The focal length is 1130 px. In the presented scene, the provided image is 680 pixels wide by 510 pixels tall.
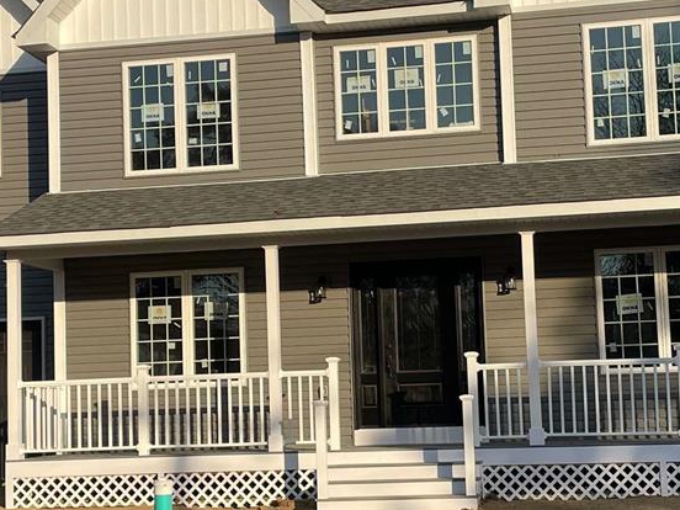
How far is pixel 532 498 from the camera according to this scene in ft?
41.6

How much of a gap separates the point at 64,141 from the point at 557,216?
692 cm

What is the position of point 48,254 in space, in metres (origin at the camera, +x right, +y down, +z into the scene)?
(-3.69, -0.01, 14.42)

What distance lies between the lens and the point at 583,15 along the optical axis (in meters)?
14.6

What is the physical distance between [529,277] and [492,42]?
11.3 feet

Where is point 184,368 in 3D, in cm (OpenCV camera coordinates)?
(-207, 152, 1506)

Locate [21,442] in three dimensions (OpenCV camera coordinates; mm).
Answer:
(-3900, 2302, 13864)

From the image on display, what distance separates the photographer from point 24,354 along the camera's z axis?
54.0 feet

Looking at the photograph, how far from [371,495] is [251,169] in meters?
4.98

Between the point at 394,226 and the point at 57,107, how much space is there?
5.38 m

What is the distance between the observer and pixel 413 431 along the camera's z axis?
47.3ft

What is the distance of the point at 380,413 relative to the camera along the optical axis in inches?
576

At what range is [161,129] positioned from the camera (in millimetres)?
15422

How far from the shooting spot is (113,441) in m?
14.6

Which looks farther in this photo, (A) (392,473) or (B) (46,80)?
(B) (46,80)

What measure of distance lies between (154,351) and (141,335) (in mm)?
299

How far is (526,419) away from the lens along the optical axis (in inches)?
554

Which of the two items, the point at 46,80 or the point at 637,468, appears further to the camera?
the point at 46,80

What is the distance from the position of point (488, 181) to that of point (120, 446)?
545 cm

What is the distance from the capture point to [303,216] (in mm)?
13248

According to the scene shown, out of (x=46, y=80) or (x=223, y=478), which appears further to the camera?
(x=46, y=80)
